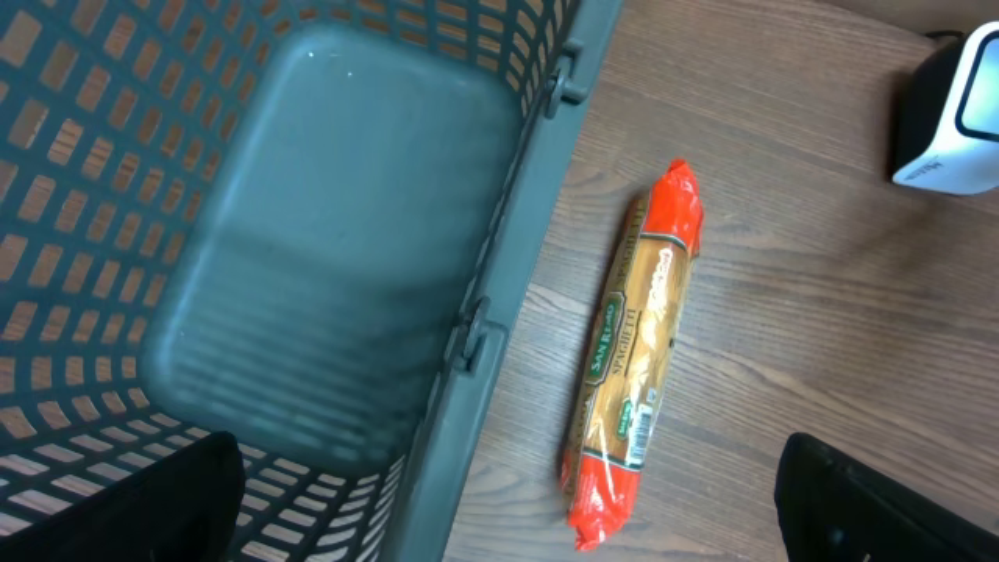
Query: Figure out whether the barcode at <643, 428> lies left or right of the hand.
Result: right
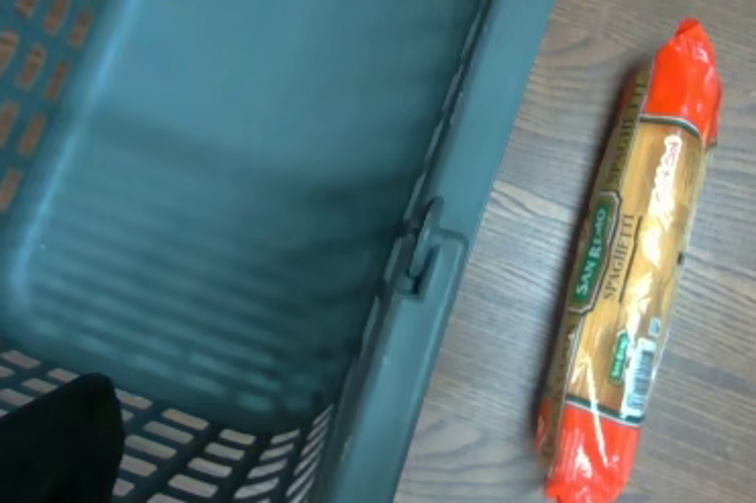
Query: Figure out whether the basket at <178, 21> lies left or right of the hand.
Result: left
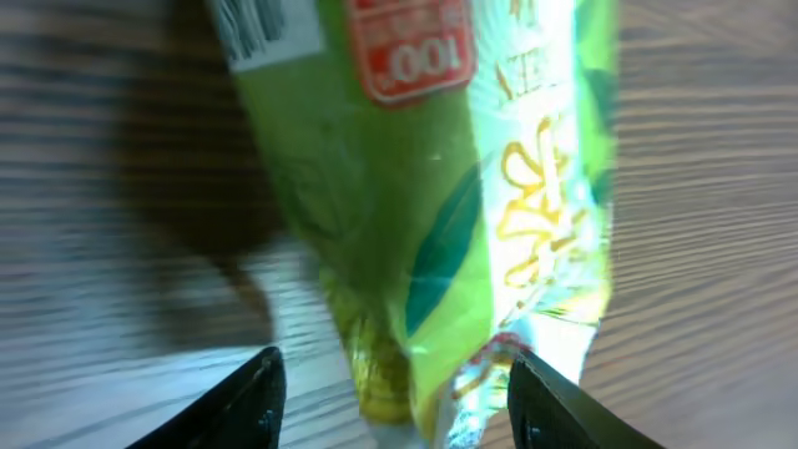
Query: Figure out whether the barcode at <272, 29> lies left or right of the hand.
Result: left
